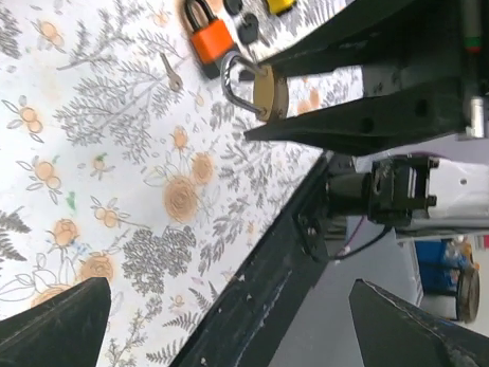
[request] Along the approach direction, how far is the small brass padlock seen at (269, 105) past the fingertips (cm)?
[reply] Still 12.4cm.
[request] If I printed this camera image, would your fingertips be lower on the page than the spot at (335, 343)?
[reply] No.
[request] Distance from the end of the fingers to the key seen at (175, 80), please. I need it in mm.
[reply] My estimate: 273mm.
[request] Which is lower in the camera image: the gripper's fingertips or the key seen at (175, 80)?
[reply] In the camera image, the gripper's fingertips appear lower than the key seen at (175, 80).
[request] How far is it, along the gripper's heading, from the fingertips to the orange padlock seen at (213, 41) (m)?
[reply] Approx. 0.298m.
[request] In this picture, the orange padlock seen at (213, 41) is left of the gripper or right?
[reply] Should be left.
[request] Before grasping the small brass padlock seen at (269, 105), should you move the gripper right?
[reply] yes
